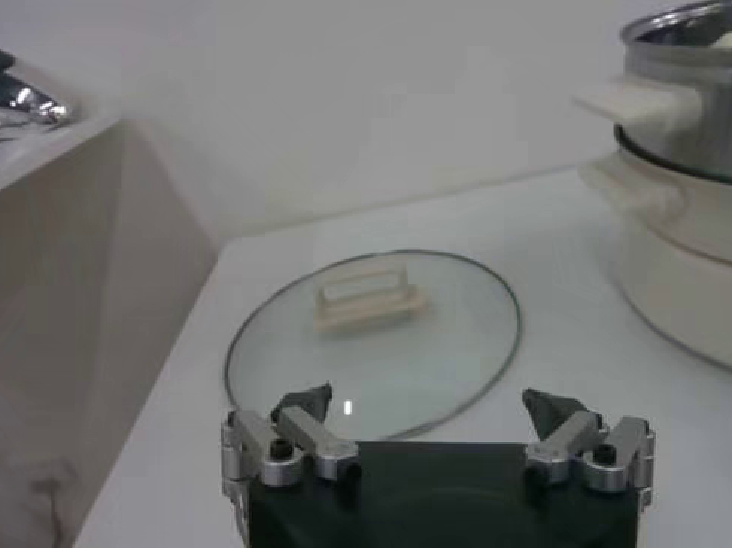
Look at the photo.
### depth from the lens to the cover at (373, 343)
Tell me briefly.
It's about 453 mm away.

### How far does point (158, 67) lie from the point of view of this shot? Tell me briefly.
Estimated at 626 mm.

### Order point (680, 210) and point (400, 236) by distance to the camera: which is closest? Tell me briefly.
Point (680, 210) is nearer.

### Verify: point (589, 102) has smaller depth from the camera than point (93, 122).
yes

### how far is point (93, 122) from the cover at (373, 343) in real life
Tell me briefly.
Somewhere around 426 mm.

